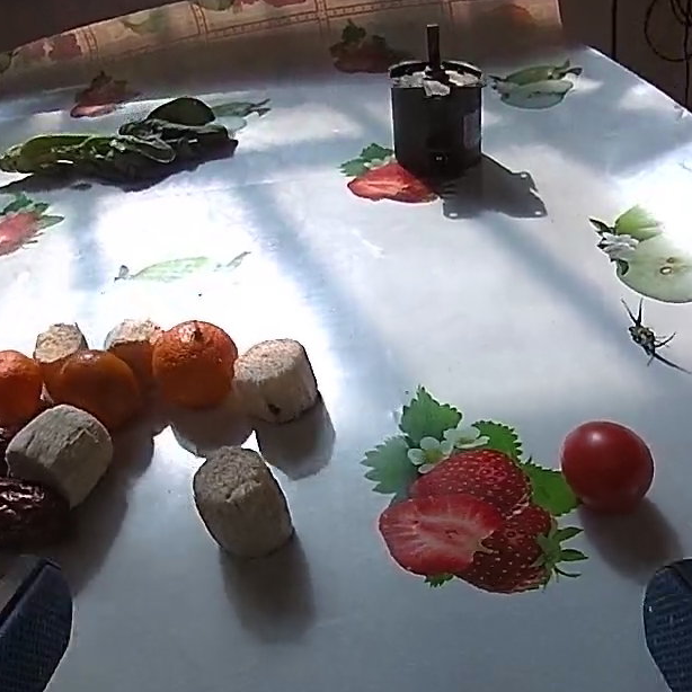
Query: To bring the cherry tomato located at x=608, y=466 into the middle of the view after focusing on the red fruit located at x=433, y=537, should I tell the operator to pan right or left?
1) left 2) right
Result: 2)
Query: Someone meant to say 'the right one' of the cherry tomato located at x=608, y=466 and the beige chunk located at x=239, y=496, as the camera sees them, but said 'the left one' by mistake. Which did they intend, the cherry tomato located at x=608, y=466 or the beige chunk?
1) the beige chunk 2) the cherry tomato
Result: 2)
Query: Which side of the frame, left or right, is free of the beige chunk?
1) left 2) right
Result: 2)
